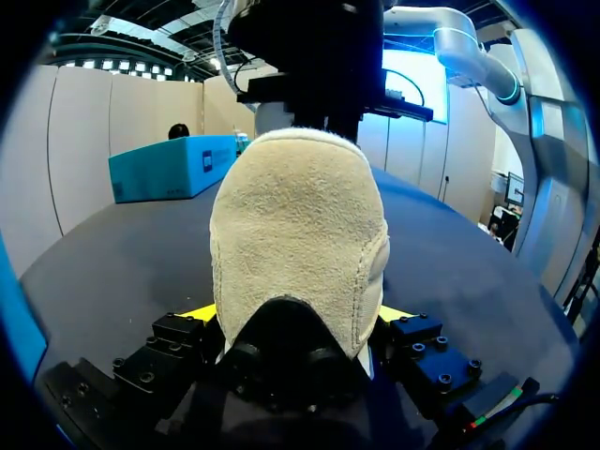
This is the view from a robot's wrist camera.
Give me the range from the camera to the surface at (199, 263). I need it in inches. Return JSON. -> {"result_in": 7.6}
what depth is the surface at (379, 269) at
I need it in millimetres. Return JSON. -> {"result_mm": 77}
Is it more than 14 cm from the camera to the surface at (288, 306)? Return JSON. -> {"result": false}
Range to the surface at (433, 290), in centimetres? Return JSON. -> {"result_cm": 15.7}
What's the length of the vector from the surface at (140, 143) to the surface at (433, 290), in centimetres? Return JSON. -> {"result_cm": 265.6}
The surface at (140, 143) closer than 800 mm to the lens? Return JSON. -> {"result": false}
